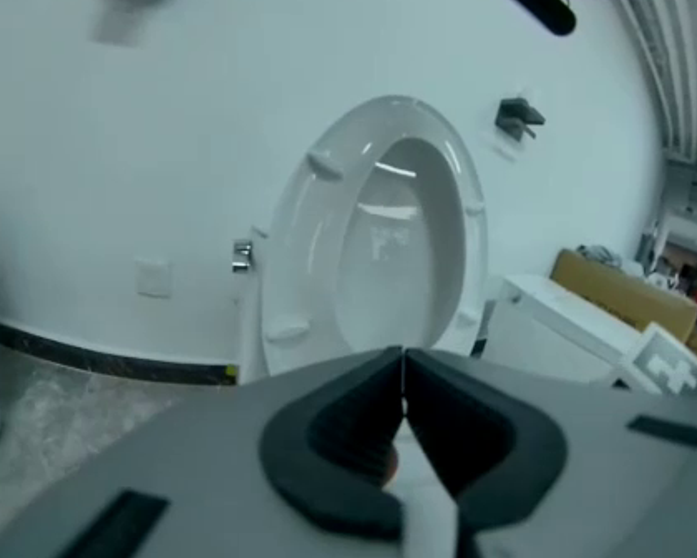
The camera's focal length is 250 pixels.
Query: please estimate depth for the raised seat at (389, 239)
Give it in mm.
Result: 366 millimeters
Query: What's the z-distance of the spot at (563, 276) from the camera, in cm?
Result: 107.2 centimeters
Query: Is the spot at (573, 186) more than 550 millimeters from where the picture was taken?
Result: Yep
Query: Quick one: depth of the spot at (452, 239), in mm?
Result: 363 millimeters
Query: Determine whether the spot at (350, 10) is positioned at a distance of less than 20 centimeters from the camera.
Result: Nope
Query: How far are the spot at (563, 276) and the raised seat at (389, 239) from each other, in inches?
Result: 51.8 inches
